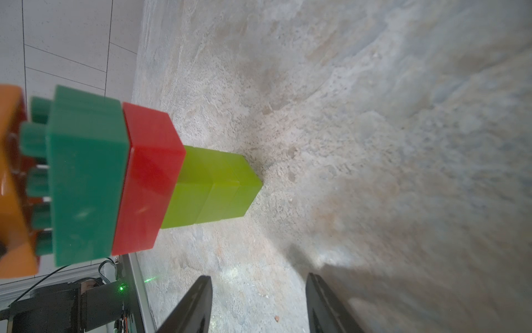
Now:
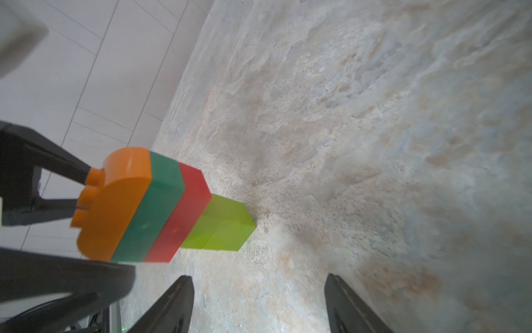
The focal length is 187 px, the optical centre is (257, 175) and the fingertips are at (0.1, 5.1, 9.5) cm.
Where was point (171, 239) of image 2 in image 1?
[141, 222]
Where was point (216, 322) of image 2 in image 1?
[236, 288]
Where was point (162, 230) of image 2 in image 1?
[119, 213]
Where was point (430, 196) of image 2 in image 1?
out of view
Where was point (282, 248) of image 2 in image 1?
[321, 201]
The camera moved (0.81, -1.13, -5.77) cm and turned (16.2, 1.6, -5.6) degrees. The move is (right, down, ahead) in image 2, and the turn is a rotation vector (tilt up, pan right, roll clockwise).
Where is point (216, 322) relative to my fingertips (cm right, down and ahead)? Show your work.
Same point in image 1: (236, 288)
Lens distortion: small
Without the rotation = (236, 288) rotated by (-16.2, -1.6, 5.6) degrees = (208, 375)
Shift in y = 375 - 322 = 53 px
Pixels from centre = 375 - 175 = 200 px
Depth = (focal length * move down - pixels from centre * move ahead) / shift = (187 * (-1.13) - 200 * (-5.77)) / 53 = (-211.31 - (-1154)) / 53 = 942.69 / 53 = 17.8 cm
Right of the camera ~ -3.9 cm
Down from the camera ~ 13.0 cm
Offset = (right, down, depth) - fingertips = (-3.9, 13.0, 17.8) - (0.1, 5.1, 9.5) = (-4.0, 7.9, 8.3) cm
Between the fingers? no
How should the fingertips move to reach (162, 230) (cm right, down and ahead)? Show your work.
Same point in image 1: (119, 213)
Lens distortion: small
Without the rotation = (119, 213) rotated by (-16.2, -1.6, 5.6) degrees = (91, 258)
Shift in x = 91 - 162 = -71 px
Pixels from centre = 91 - 257 = -166 px
Depth = (focal length * move right - pixels from centre * move ahead) / shift = (187 * 0.81 - (-166) * (-5.77)) / (-71) = (151.47 - 957.82) / (-71) = -806.35 / (-71) = 11.4 cm
Right of the camera ~ -5.8 cm
Down from the camera ~ 3.1 cm
Offset = (right, down, depth) - fingertips = (-5.8, 3.1, 11.4) - (0.1, 5.1, 9.5) = (-5.9, -2.0, 1.9) cm
Between the fingers? no
